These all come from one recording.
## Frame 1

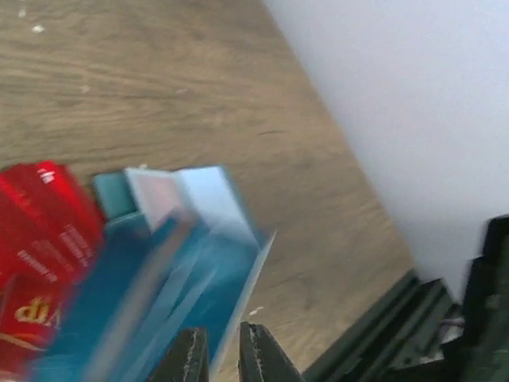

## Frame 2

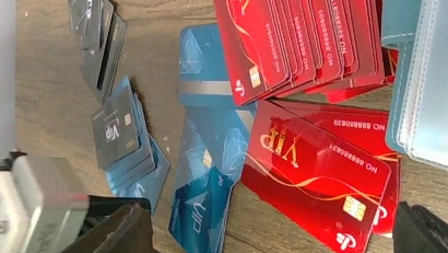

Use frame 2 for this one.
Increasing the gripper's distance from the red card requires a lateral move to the left.
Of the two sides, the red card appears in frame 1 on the left.
